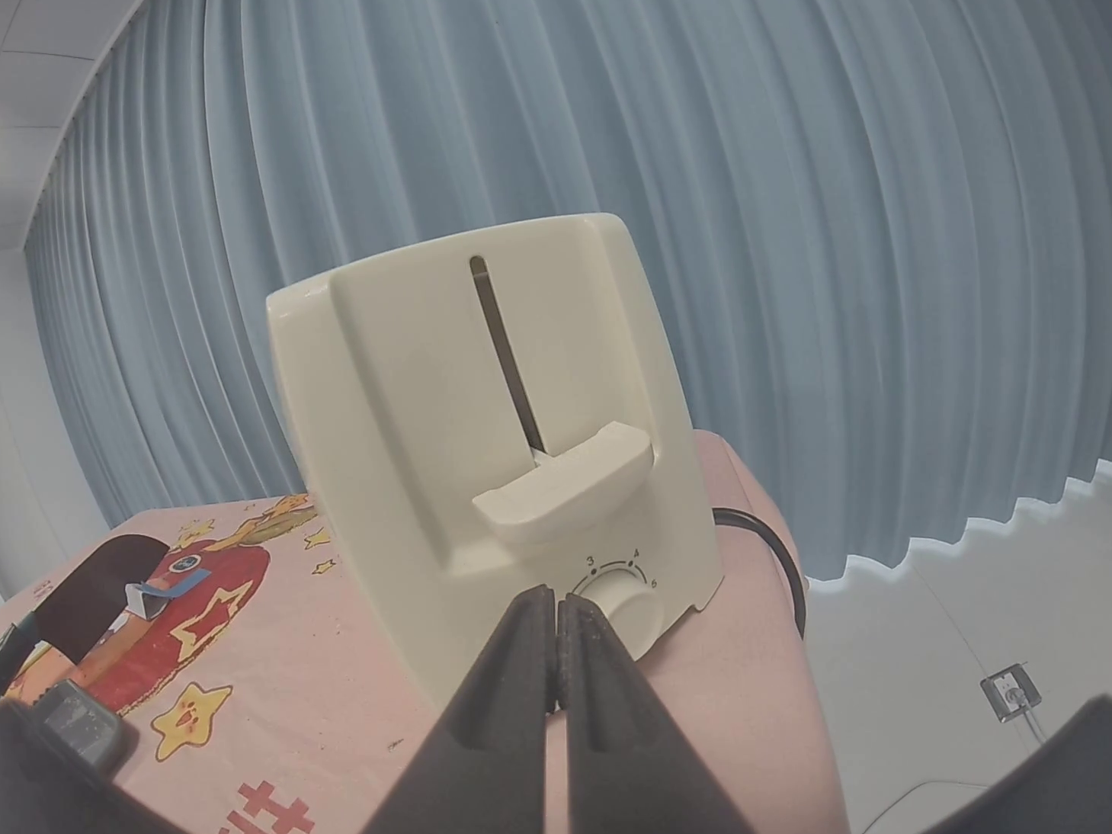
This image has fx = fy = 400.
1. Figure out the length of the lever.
1.8 inches
